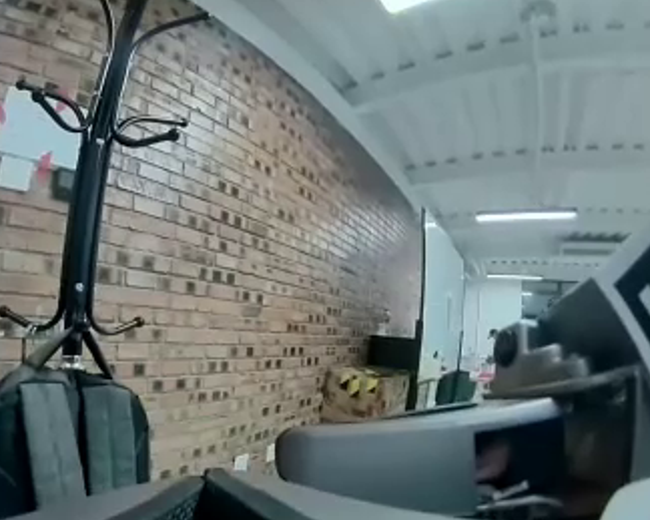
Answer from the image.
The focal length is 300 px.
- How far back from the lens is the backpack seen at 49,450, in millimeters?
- About 175 mm.
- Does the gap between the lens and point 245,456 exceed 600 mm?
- Yes.
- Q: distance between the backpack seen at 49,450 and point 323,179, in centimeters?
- Around 184.5 cm.
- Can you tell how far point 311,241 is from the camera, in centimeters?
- Its depth is about 170.2 cm.
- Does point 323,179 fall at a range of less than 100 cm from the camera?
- No.
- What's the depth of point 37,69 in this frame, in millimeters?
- The camera is 573 mm from point 37,69.
